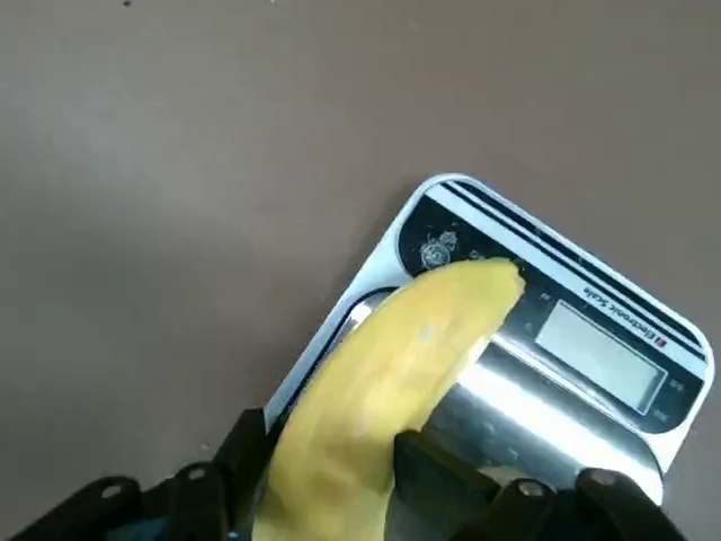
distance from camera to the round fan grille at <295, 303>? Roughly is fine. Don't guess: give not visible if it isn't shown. not visible
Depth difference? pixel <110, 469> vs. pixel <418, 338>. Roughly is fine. about 44 mm
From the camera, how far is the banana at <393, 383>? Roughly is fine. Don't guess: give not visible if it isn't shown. about 130 mm
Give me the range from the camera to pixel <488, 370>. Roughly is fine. about 169 mm
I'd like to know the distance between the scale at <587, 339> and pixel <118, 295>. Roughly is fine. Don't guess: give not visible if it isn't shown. about 197 mm
